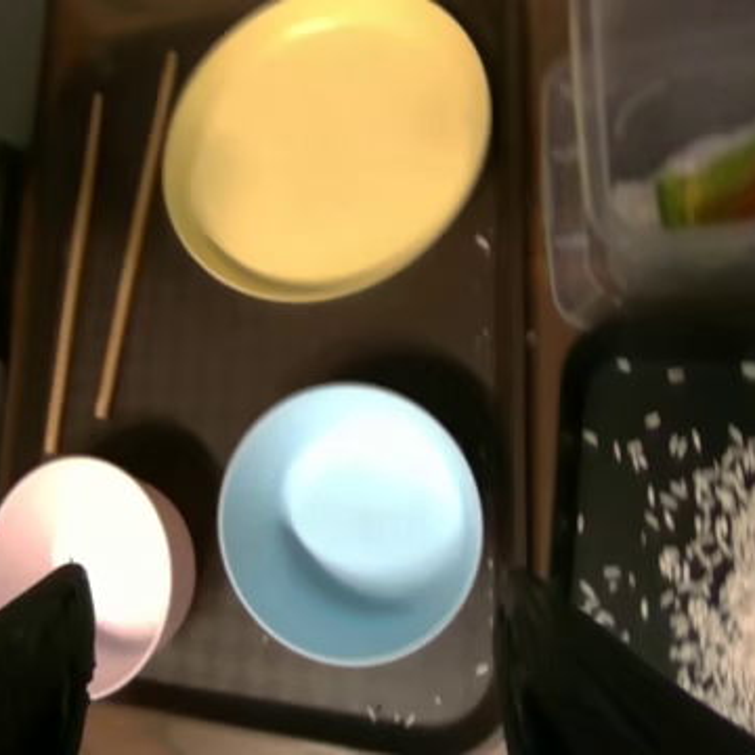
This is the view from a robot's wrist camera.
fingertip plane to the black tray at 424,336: 10 inches
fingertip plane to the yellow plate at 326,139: 13 inches
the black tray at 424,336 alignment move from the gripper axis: Right by 3 inches, down by 2 inches
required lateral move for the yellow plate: Right
